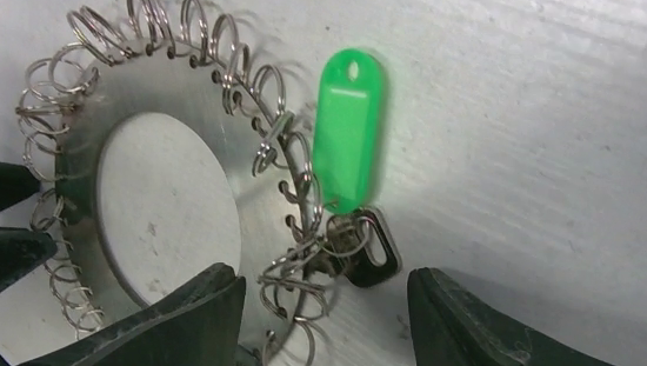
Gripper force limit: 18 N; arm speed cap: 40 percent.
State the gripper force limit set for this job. The gripper force limit is 18 N.
From where this photo was taken, how far away is the spot at pixel 366,258 in cm? 16
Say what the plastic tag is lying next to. A metal ring with many small wire loops
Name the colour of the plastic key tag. The plastic key tag is bright green.
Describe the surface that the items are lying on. A smooth, light grey surface
